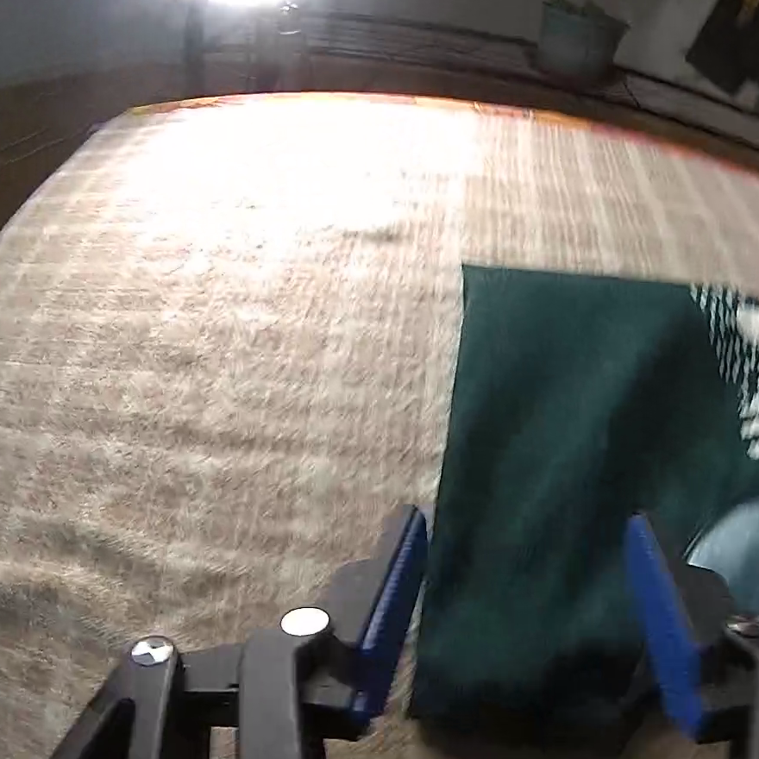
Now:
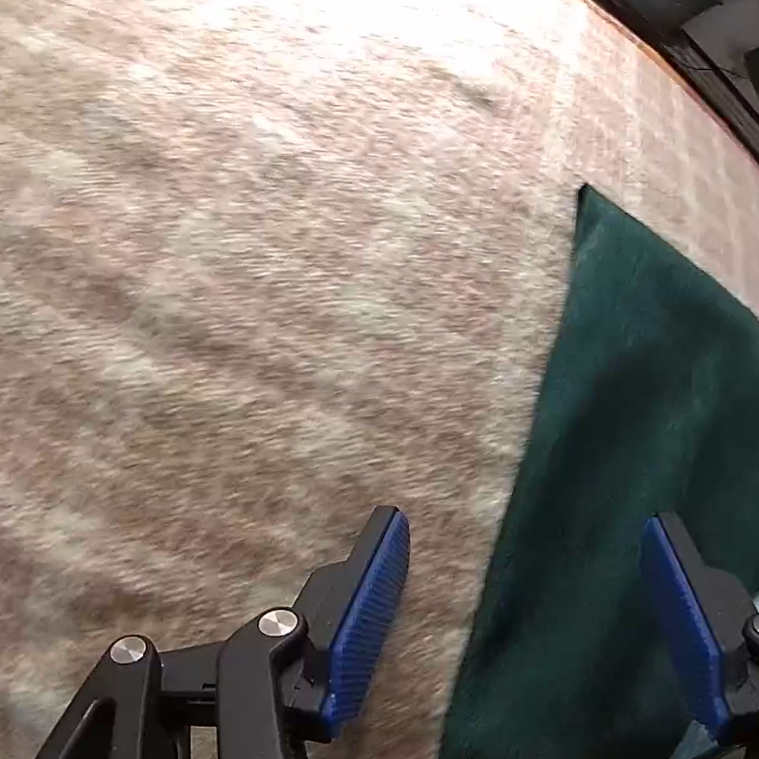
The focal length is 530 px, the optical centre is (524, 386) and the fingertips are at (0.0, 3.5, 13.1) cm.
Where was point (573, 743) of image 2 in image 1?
[531, 656]
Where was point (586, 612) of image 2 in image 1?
[521, 549]
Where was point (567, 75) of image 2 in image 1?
[458, 181]
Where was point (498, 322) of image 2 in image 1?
[421, 373]
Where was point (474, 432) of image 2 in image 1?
[412, 445]
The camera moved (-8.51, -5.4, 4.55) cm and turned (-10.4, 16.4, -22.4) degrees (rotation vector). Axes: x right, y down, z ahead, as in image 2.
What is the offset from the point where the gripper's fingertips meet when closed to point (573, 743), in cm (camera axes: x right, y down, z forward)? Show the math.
Same point in image 1: (531, 656)
Lens distortion: significant, but it mostly cancels in the depth
Without the rotation = (531, 656) rotated by (10.4, -16.4, 22.4) degrees = (298, 512)
Shift in x = 298 - 573 = -275 px
Pixels from centre = 298 - 524 = -226 px
Depth = (focal length * move right - pixels from centre * move ahead) / shift = (530 * (-8.51) - (-226) * 4.55) / (-275) = (-4510.3 - (-1028.3)) / (-275) = -3482 / (-275) = 12.7 cm
Right of the camera: about 1.4 cm
Down from the camera: about 10.3 cm
From the fingertips = (right, down, depth) - fingertips = (1.4, 10.3, 12.7) - (0.0, 3.5, 13.1) = (1.4, 6.8, -0.4) cm
Between the fingers? no
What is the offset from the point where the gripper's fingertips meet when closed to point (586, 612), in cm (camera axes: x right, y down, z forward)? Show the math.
Same point in image 1: (521, 549)
Lens distortion: significant, but it mostly cancels in the depth
Without the rotation = (521, 549) rotated by (10.4, -16.4, 22.4) degrees = (325, 413)
Shift in x = 325 - 586 = -261 px
Pixels from centre = 325 - 524 = -199 px
Depth = (focal length * move right - pixels from centre * move ahead) / shift = (530 * (-8.51) - (-199) * 4.55) / (-261) = (-4510.3 - (-905.45)) / (-261) = -3604.85 / (-261) = 13.8 cm
Right of the camera: about 1.8 cm
Down from the camera: about 6.3 cm
From the fingertips = (right, down, depth) - fingertips = (1.8, 6.3, 13.8) - (0.0, 3.5, 13.1) = (1.8, 2.8, 0.7) cm
Between the fingers? no
